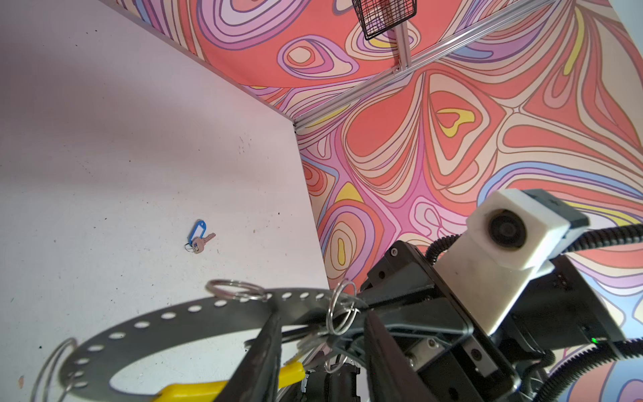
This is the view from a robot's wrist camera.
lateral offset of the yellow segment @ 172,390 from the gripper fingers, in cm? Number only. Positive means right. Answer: -7.0
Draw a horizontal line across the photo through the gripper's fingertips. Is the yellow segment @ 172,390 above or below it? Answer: below
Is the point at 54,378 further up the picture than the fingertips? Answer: no
